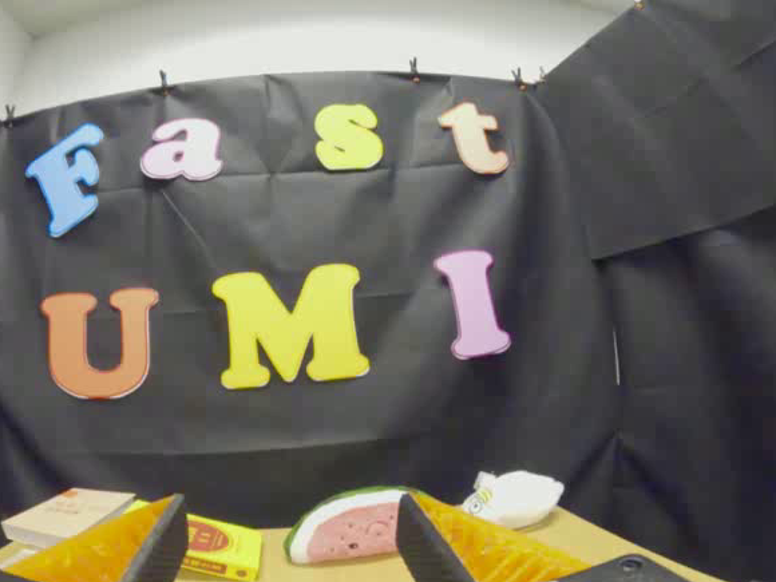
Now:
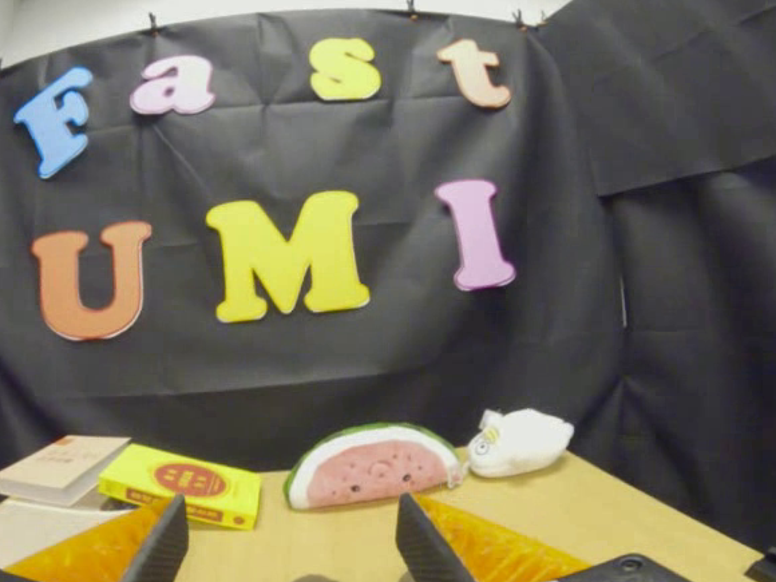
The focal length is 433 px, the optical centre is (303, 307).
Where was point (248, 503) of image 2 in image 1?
[250, 558]
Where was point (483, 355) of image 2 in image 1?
[479, 419]
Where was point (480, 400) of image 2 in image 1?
[475, 463]
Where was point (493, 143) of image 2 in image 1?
[490, 212]
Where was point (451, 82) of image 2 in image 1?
[451, 149]
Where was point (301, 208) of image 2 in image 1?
[304, 280]
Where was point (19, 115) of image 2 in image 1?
[31, 169]
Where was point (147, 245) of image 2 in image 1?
[154, 311]
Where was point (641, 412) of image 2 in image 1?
[633, 465]
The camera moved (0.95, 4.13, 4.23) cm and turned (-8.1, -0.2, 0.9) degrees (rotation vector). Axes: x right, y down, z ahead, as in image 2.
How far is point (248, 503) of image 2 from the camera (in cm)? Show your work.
Same point in image 1: (250, 558)
Lens distortion: too large to triangulate
Depth by eye ~ 61.5 cm
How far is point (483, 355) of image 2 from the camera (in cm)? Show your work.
Same point in image 1: (479, 419)
Lens distortion: too large to triangulate
Depth by eye ~ 98.3 cm
